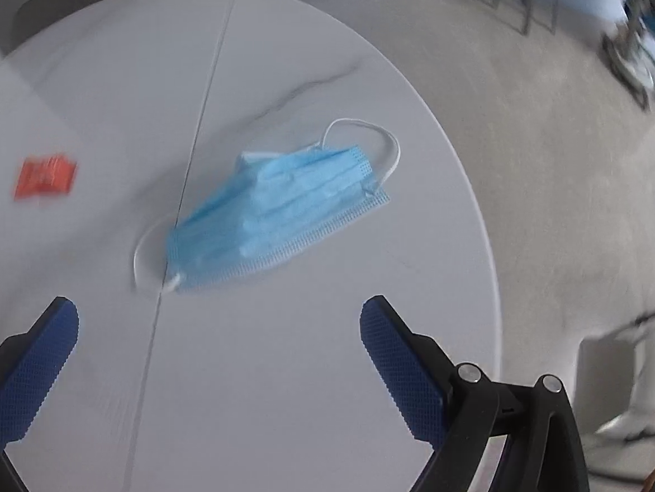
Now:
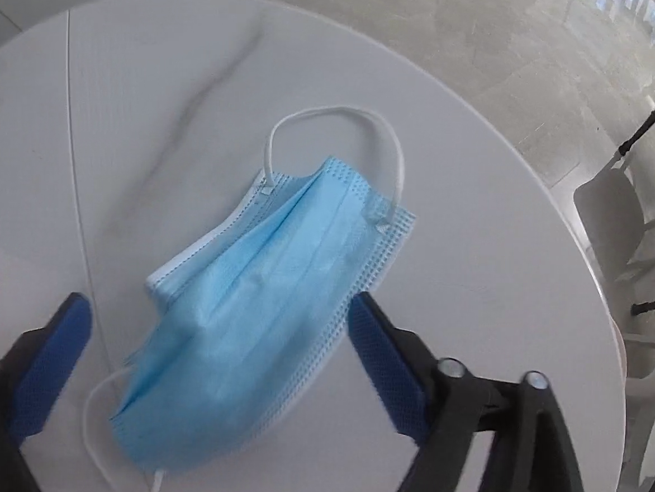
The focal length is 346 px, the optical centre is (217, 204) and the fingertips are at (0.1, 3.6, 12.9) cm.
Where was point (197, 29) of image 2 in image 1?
[322, 45]
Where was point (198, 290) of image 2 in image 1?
[263, 166]
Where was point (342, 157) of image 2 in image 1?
[363, 149]
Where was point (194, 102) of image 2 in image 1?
[301, 87]
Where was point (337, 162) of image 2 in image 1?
[358, 149]
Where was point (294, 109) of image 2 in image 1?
[353, 117]
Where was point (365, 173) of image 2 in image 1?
[373, 164]
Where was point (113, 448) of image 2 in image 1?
[154, 258]
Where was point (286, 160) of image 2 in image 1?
[334, 139]
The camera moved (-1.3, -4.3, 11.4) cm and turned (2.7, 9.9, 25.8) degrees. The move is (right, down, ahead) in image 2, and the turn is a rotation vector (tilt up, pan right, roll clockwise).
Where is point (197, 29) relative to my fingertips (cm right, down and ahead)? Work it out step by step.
Match in image 1: (322, 45)
Lens distortion: too large to triangulate
Depth by eye ≈ 23.3 cm
Right of the camera ≈ -1.5 cm
Down from the camera ≈ -12.9 cm
From the fingertips = (right, down, depth) − fingertips = (-1.5, -12.9, 23.3) − (0.1, 3.6, 12.9) = (-1.6, -16.5, 10.4) cm
Would the fingertips close on that exact spot? no
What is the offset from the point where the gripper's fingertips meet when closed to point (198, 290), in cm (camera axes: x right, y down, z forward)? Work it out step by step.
Match in image 1: (263, 166)
Lens distortion: small
Corrected for the turn = (263, 166) rotated by (-2.7, -9.9, -25.8) degrees = (188, 179)
Disparity in y = 179 − 290 = -111 px
Pixels from centre = 179 − 204 = -25 px
Depth = (focal length × move down − pixels from centre × move ahead) ÷ disparity = (346 × (-4.3) − (-25) × 11.4) ÷ (-111) = (-1487.8 − (-285)) ÷ (-111) = -1202.8 ÷ (-111) = 10.8 cm
Right of the camera = (x − centre x) × depth ÷ focal length = (198 − 217) × 10.8 ÷ 346 = -0.6 cm
Down from the camera = (y − centre y) × depth ÷ focal length = (290 − 204) × 10.8 ÷ 346 = 2.7 cm
From the fingertips = (right, down, depth) − fingertips = (-0.6, 2.7, 10.8) − (0.1, 3.6, 12.9) = (-0.7, -0.9, -2.1) cm
Would the fingertips close on that exact spot? maybe
